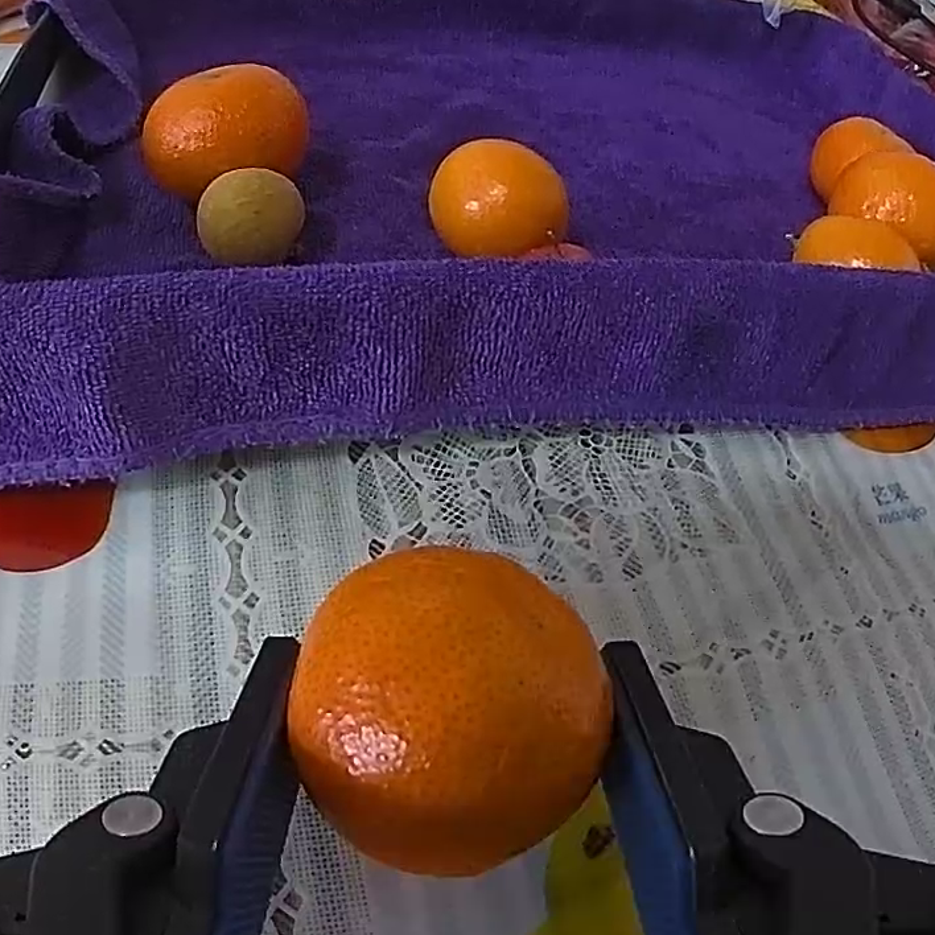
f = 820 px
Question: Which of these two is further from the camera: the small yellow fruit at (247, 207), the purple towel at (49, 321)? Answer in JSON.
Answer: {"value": "small yellow fruit"}

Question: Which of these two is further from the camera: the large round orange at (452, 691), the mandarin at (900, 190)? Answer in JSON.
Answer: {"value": "mandarin"}

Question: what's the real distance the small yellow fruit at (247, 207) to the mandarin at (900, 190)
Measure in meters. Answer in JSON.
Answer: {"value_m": 0.176}

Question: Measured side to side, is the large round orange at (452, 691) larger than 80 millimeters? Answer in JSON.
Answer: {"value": false}

